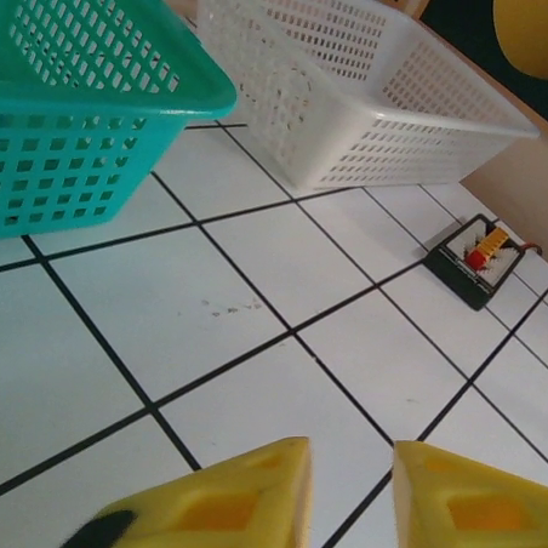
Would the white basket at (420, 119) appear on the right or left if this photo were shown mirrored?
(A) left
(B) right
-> (A) left
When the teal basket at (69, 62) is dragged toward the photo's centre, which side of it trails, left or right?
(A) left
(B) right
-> (A) left
